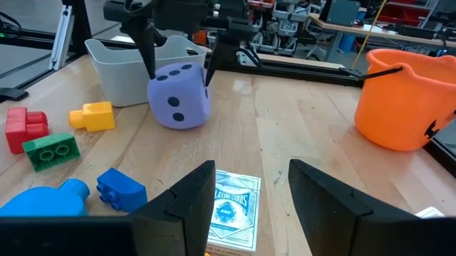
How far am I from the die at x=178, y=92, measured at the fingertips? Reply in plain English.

247 mm.

